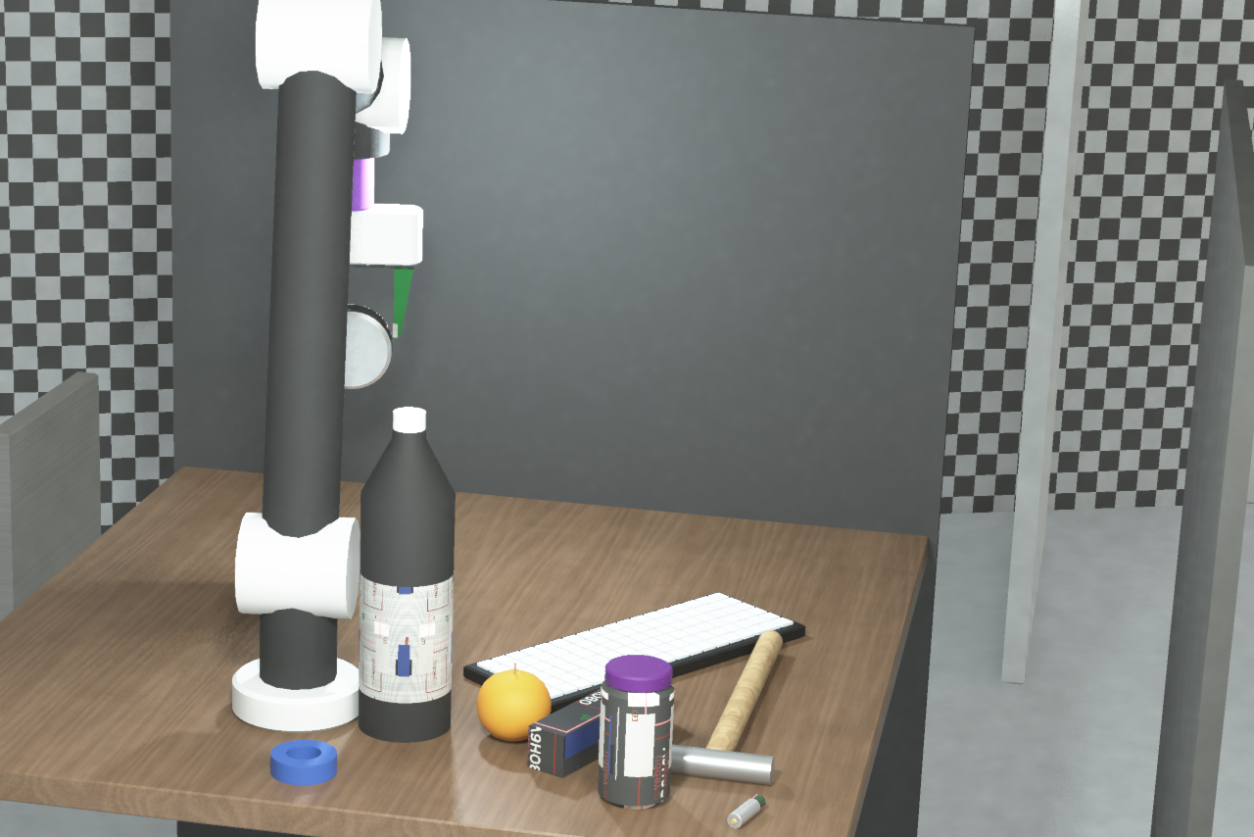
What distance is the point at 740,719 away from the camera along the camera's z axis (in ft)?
8.68

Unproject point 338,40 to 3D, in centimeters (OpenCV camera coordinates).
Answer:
(-26.5, -34.7, 256.2)

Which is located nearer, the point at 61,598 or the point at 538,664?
the point at 538,664

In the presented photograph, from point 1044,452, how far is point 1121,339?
0.87 metres

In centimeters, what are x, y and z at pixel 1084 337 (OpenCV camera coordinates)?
(86.3, -15.3, 525.9)

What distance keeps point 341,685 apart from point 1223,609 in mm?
859

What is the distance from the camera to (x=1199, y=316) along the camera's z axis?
5298 millimetres

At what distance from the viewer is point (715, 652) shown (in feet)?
9.30

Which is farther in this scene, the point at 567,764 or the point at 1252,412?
the point at 567,764

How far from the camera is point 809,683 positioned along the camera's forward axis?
9.184 ft

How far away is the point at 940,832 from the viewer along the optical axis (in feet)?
12.83

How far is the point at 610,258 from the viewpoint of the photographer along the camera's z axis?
3.24 m

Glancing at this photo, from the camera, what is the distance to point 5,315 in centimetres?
480.4

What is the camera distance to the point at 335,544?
8.534 feet

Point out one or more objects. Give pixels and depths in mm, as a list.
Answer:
- jar (636, 731): 2463 mm
- battery (746, 811): 2466 mm

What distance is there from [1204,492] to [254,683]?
2.996 ft

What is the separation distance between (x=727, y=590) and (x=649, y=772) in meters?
0.60

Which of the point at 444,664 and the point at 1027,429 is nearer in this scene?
the point at 444,664
